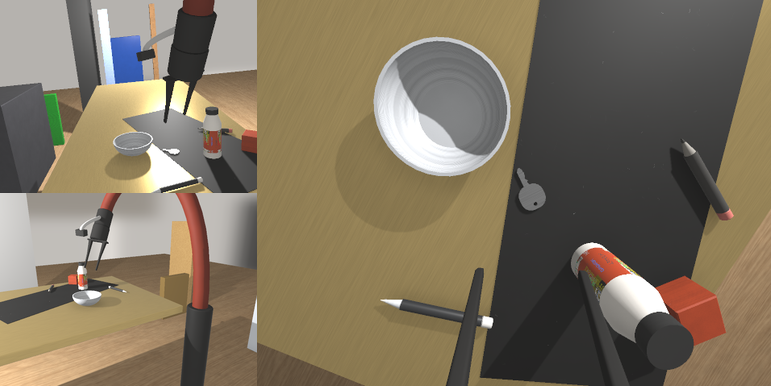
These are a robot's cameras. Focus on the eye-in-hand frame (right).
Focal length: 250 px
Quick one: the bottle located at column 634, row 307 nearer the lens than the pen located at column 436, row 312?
yep

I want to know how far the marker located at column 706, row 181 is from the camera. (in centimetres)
approx. 26.1 centimetres

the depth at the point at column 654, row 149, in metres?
approx. 0.264 metres

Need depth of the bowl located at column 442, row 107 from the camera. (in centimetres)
approx. 23.9 centimetres

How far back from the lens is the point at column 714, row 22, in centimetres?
approx. 25.1 centimetres

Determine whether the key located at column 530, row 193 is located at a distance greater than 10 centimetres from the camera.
yep

